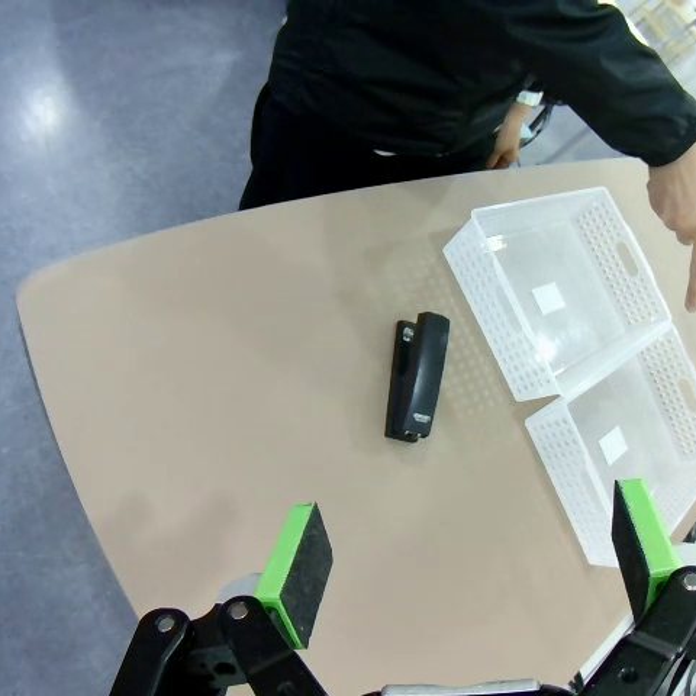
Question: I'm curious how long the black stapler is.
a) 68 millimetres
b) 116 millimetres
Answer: b)

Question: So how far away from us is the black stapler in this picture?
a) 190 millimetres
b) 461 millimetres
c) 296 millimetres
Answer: b)

